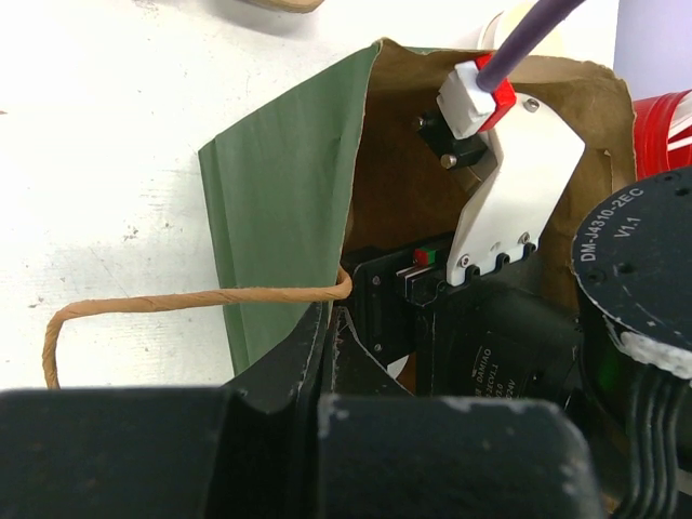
What's the distance from my viewpoint to pixel (181, 323), in inches?

13.8 inches

So which is further, pixel (140, 325) or pixel (532, 131)?

Pixel (140, 325)

Where along the depth axis is pixel (561, 137), counting from the camera, in inches?

6.2 inches

how about pixel (579, 210), is it farther than 3.5 inches from the camera

Yes

Tell me the distance from the camera to pixel (526, 376). Use inches.

5.8 inches

How far off is pixel (211, 255) from whoever took this picture, in inches?

14.0 inches

